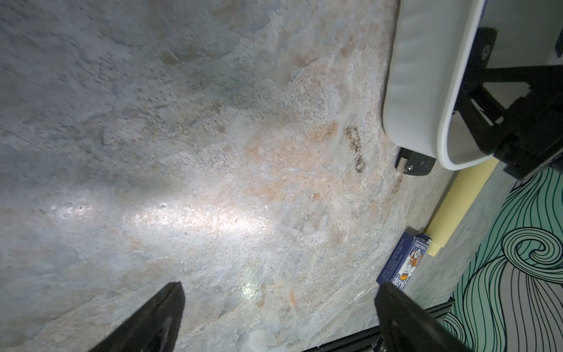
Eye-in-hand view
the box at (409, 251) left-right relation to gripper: right
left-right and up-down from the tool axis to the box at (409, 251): 200 millimetres right, 140 millimetres down
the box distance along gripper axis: 159 millimetres
